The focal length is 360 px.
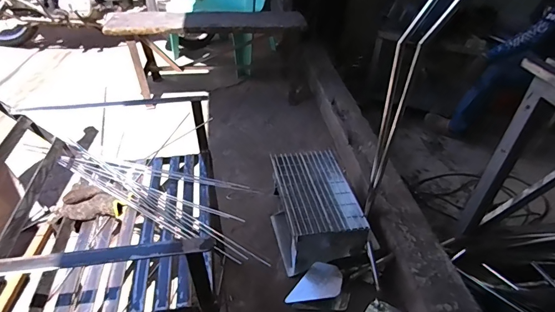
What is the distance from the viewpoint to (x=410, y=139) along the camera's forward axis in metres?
2.222

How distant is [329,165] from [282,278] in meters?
0.444

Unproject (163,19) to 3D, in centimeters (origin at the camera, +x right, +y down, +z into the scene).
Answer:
(-55.8, -66.6, 177.9)

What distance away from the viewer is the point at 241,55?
210.8 cm

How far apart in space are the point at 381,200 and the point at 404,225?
0.130 m

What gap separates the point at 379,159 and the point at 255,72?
1217 mm

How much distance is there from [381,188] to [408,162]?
83.5 cm

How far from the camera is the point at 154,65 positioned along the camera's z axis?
2028 millimetres

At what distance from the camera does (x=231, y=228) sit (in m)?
1.255

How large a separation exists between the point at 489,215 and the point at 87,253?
1.410 metres

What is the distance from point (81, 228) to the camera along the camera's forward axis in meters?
0.714

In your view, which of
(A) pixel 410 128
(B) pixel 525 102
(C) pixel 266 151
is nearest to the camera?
(B) pixel 525 102

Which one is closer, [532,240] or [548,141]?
[532,240]

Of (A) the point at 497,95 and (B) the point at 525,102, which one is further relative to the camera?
(A) the point at 497,95

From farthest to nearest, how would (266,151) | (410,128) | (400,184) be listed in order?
(410,128), (266,151), (400,184)

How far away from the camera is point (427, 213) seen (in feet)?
5.776

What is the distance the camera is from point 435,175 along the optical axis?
77.95 inches

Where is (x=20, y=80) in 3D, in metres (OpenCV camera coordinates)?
(-1.527, -0.450, 2.161)

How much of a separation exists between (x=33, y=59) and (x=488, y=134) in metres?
2.849

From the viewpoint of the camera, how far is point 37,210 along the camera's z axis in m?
1.191

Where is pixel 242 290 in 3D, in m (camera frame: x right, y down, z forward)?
(-0.103, 0.392, 1.064)

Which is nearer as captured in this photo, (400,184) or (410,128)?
(400,184)

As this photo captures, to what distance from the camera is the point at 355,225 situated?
1090 millimetres
